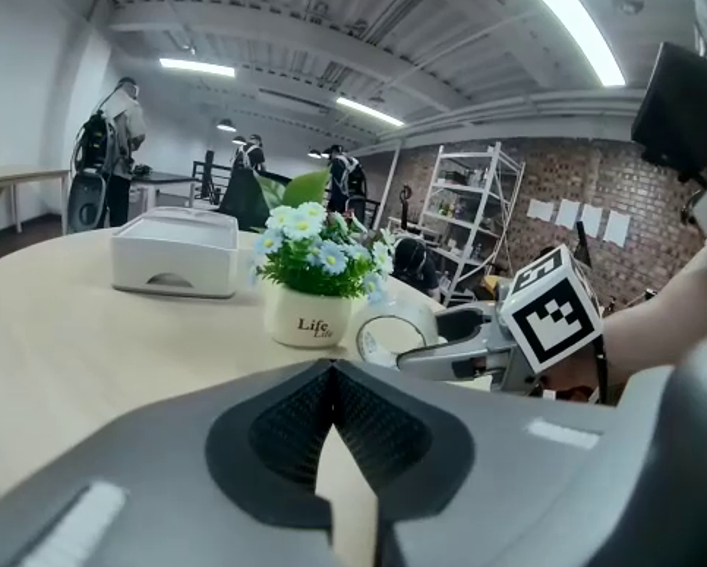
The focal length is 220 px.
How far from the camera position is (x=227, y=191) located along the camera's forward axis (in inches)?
49.98

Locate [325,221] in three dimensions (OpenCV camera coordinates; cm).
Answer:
(-3.5, -7.8, 26.9)

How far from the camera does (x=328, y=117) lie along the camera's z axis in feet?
13.105

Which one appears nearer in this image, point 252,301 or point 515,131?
point 252,301

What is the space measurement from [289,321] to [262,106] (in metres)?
5.454

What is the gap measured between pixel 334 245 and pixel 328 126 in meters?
5.251

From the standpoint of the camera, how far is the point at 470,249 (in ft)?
7.579

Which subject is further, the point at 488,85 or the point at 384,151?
the point at 384,151

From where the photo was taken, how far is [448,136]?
3086 millimetres

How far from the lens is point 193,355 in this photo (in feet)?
0.681

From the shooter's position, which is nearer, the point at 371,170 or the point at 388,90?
the point at 388,90

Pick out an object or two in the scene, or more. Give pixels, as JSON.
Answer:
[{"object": "tape roll", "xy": [391, 339]}]

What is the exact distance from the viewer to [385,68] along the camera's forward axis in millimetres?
2008

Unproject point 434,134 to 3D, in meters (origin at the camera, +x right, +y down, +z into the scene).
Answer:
(1.523, -2.630, 3.349)

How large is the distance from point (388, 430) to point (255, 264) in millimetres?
208

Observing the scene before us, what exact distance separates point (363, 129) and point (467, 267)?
376.7 cm

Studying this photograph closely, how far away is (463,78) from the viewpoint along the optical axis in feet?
6.679

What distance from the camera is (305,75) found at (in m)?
2.833
